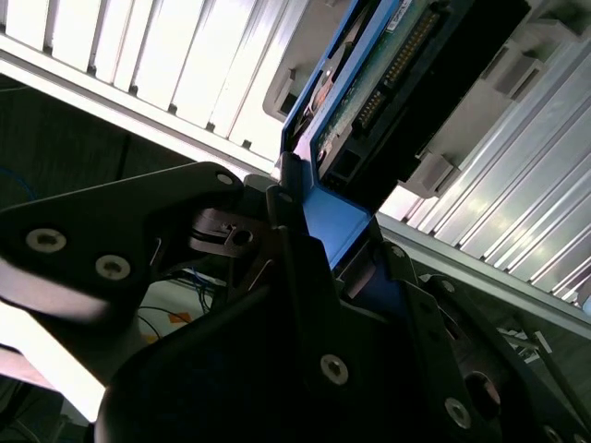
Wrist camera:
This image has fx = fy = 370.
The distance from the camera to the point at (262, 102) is 34.9 centimetres.
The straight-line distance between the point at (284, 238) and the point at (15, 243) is 5.6 centimetres.
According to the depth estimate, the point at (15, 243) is 6.3 centimetres from the camera.
